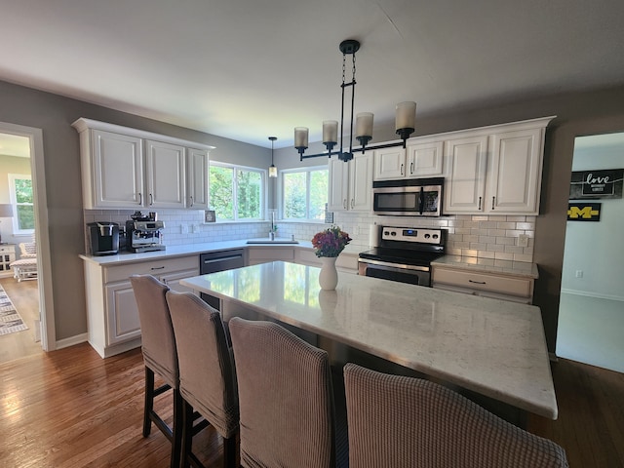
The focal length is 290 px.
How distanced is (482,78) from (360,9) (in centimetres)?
132

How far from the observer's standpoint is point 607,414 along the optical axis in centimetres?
202

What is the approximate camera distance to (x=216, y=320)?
44.5 inches

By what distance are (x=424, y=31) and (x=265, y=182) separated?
138 inches

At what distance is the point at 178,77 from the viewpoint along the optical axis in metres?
2.28

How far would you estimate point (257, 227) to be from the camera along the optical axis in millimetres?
4816

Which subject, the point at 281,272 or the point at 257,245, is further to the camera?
the point at 257,245

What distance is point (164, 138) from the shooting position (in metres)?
3.12

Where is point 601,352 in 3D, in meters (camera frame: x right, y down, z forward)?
(2.88, 1.18, 2.85)

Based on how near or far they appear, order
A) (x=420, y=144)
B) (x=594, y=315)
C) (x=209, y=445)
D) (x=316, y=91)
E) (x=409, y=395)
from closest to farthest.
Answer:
1. (x=409, y=395)
2. (x=209, y=445)
3. (x=316, y=91)
4. (x=420, y=144)
5. (x=594, y=315)

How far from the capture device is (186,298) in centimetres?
122

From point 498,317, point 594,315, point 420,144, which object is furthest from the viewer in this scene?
point 594,315

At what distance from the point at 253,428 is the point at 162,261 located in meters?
2.28

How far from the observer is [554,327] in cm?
267

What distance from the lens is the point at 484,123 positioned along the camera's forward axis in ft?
9.52

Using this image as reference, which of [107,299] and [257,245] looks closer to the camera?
[107,299]

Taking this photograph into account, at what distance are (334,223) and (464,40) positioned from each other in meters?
2.67

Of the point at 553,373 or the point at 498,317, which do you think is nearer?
the point at 498,317

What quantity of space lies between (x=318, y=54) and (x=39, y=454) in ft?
9.62

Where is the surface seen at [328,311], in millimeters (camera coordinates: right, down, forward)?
(78, 374, 1383)

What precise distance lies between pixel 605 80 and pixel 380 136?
77.1 inches

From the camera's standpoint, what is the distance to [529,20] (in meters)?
1.55

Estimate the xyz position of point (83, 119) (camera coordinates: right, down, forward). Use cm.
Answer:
(-204, -102, 256)
